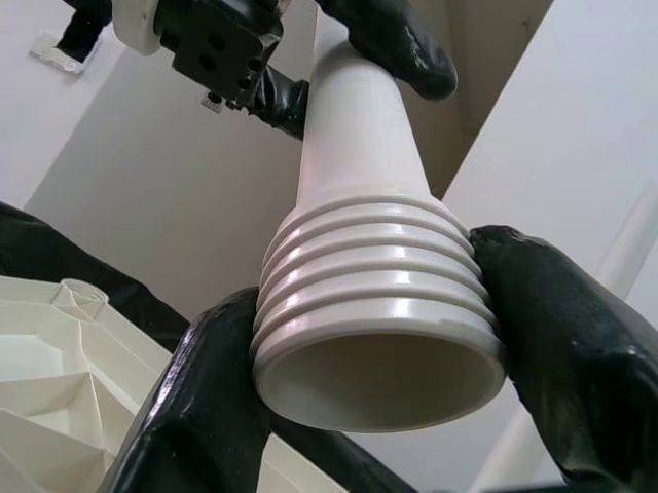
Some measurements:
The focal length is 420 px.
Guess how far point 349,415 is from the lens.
8.3 centimetres.

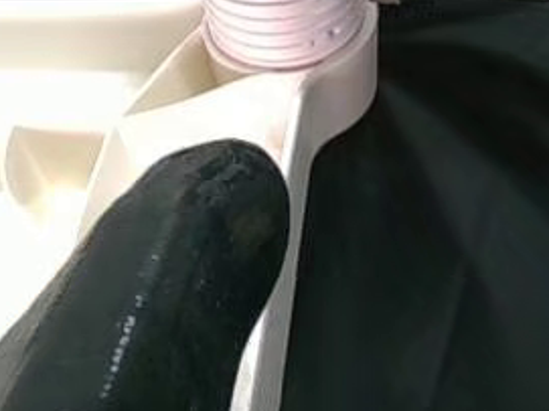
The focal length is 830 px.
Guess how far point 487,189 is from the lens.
24.3 centimetres.

